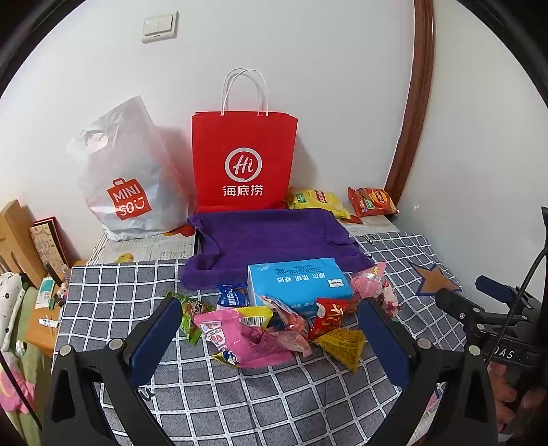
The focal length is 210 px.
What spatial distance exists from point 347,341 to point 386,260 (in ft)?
0.962

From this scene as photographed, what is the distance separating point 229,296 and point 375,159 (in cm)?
66.3

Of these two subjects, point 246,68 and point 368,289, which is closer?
point 368,289

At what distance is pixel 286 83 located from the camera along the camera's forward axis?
43.4cm

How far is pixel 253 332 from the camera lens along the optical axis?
0.245 metres

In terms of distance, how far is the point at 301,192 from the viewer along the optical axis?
0.611 meters

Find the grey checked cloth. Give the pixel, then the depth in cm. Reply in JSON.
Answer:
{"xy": [274, 405], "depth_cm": 20.3}

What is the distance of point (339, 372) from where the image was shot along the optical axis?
23.8cm

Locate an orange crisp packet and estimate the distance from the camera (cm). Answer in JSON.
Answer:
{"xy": [372, 201], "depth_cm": 65.1}

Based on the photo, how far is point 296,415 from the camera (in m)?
0.194

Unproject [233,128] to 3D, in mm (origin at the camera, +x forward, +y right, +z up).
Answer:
(395, -76, 231)

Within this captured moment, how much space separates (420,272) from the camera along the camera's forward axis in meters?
0.424

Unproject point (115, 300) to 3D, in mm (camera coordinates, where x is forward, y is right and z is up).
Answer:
(295, -279, -113)

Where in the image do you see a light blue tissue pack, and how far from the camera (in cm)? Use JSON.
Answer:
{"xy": [298, 283], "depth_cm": 31.0}

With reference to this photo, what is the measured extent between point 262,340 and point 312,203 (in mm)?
428

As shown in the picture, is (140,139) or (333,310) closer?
(333,310)

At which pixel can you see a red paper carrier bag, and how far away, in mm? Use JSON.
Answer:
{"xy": [244, 161], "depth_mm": 452}

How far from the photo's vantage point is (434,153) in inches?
19.78

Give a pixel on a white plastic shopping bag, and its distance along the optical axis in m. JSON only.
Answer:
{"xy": [127, 178], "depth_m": 0.350}

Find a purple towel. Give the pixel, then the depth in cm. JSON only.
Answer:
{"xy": [271, 240], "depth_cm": 48.5}

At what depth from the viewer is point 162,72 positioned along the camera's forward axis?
0.333m

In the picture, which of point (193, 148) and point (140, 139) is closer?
point (140, 139)

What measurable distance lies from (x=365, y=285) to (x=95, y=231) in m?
0.800
